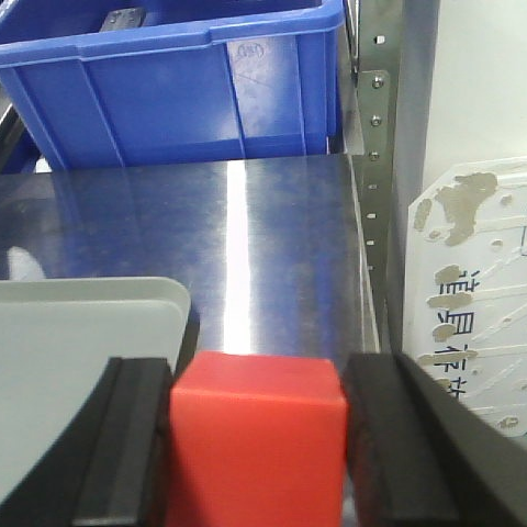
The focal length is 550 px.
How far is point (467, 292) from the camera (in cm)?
92.2
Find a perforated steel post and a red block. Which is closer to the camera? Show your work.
Perforated steel post: at (378, 165), depth ≈ 72.9 cm
Red block: at (257, 440), depth ≈ 10.2 cm
Depths: 10.2 < 72.9
Answer: red block
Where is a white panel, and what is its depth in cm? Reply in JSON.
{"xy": [504, 286], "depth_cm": 91.7}
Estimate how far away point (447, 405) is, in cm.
9.2
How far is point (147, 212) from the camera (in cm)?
51.3
